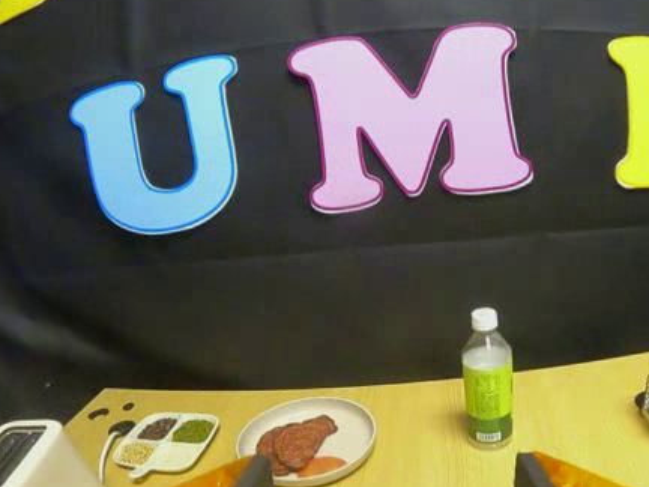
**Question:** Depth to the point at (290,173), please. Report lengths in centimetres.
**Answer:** Depth: 80.5 centimetres.

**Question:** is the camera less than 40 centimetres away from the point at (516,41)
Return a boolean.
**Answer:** False

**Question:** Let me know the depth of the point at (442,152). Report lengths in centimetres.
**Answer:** I'd estimate 76.1 centimetres.

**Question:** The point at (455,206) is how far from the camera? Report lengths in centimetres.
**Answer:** It's about 77.7 centimetres away.

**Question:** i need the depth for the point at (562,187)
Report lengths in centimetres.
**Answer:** It's roughly 74.3 centimetres from the lens.

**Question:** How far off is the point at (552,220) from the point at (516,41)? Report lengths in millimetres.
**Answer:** Roughly 351 millimetres in a straight line.

